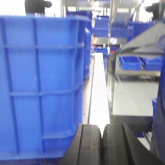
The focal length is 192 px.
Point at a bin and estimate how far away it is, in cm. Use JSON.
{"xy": [31, 85], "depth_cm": 20.3}
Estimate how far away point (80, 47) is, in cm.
21.0
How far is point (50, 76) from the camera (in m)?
0.203
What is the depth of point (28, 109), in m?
0.210
